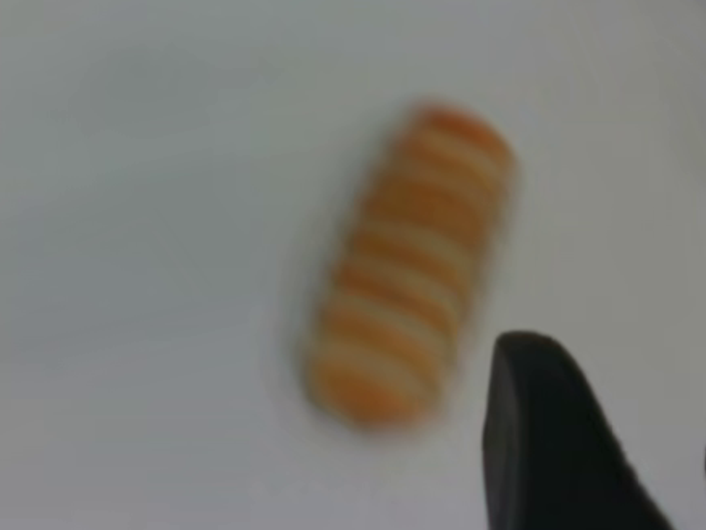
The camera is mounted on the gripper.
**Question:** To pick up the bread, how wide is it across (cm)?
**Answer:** 6.2

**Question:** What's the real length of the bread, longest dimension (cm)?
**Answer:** 14.7

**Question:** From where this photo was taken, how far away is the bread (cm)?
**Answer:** 40.7

